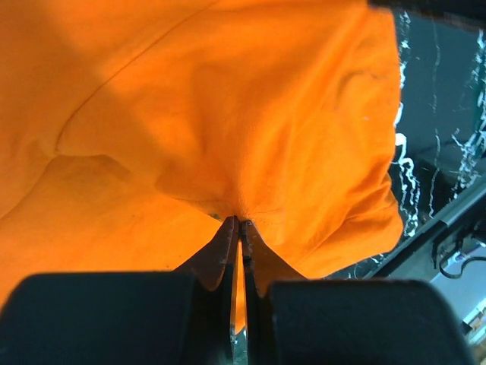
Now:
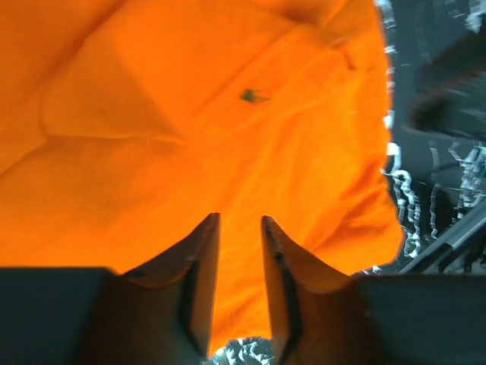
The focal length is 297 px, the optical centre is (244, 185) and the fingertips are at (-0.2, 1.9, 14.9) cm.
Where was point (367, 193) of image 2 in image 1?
[372, 191]
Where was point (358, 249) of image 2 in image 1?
[361, 242]
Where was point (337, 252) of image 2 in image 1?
[341, 245]
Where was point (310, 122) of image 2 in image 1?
[324, 128]
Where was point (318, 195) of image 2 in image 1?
[327, 193]
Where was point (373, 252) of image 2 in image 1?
[375, 243]
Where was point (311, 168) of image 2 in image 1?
[322, 170]
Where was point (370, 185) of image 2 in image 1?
[376, 183]
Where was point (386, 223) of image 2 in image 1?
[389, 217]
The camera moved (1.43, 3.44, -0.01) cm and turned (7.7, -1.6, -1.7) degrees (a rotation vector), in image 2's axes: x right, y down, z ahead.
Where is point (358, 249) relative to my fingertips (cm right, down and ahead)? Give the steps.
Match in image 1: (361, 242)
Lens distortion: small
Without the rotation = (361, 242) rotated by (-7.7, 1.6, 1.7) degrees = (373, 289)
Disparity in y = 289 − 249 = 40 px
Pixels from centre = 289 − 185 = 104 px
Depth = (focal length × move down − pixels from centre × move ahead) ÷ disparity = (297 × 3.44 − 104 × (-0.01)) ÷ 40 = (1021.68 − (-1.04)) ÷ 40 = 1022.72 ÷ 40 = 25.6 cm
Right of the camera = (x − centre x) × depth ÷ focal length = (358 − 244) × 25.6 ÷ 297 = 9.8 cm
Down from the camera = (y − centre y) × depth ÷ focal length = (249 − 185) × 25.6 ÷ 297 = 5.5 cm
From the fingertips = (right, down, depth) − fingertips = (9.8, 5.5, 25.6) − (-0.2, 1.9, 14.9) = (10.0, 3.6, 10.7) cm
Between the fingers? no
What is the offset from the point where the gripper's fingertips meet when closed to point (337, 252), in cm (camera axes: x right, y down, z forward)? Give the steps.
Match in image 1: (341, 245)
Lens distortion: small
Without the rotation = (341, 245) rotated by (-7.7, 1.6, 1.7) degrees = (352, 292)
Disparity in y = 292 − 252 = 40 px
Pixels from centre = 292 − 185 = 107 px
Depth = (focal length × move down − pixels from centre × move ahead) ÷ disparity = (297 × 3.44 − 107 × (-0.01)) ÷ 40 = (1021.68 − (-1.07)) ÷ 40 = 1022.75 ÷ 40 = 25.6 cm
Right of the camera = (x − centre x) × depth ÷ focal length = (337 − 244) × 25.6 ÷ 297 = 8.0 cm
Down from the camera = (y − centre y) × depth ÷ focal length = (252 − 185) × 25.6 ÷ 297 = 5.8 cm
From the fingertips = (right, down, depth) − fingertips = (8.0, 5.8, 25.6) − (-0.2, 1.9, 14.9) = (8.2, 3.9, 10.7) cm
Between the fingers? no
